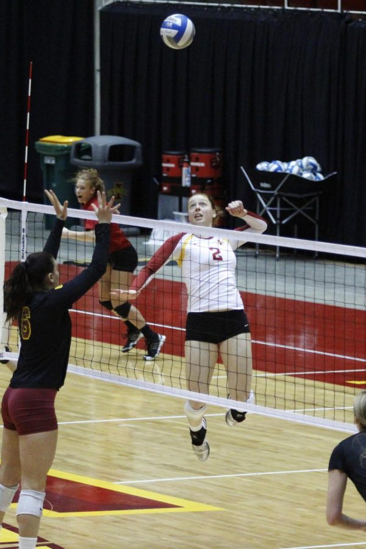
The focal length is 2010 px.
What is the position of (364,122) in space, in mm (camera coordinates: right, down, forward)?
(2614, -2183, 29003)

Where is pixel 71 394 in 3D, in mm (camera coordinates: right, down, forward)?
(-980, 1061, 17731)

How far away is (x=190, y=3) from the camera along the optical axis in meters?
32.5

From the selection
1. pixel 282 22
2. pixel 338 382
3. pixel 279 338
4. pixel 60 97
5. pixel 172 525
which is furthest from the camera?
pixel 60 97

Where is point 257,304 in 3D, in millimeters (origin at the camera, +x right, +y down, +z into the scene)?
(917, 366, 24915)

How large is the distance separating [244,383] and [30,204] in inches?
75.1

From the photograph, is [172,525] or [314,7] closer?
[172,525]

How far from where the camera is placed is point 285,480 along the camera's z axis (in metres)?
13.7

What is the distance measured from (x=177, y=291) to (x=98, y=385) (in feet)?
25.6

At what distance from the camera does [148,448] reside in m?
15.0

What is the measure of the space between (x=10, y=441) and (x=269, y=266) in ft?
62.9

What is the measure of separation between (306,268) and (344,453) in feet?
69.3

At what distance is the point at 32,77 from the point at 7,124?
1.02 meters

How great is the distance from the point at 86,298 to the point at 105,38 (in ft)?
34.2

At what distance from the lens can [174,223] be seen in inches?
523

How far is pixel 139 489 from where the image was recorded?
13.3 m

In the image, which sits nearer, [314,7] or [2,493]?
[2,493]

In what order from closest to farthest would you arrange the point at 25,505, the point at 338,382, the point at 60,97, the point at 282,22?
the point at 25,505
the point at 338,382
the point at 282,22
the point at 60,97

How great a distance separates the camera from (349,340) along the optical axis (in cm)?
2219

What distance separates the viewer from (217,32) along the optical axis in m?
31.6

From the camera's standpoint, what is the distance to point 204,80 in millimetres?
32321

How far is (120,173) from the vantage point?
32321 millimetres

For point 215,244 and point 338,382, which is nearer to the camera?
point 215,244
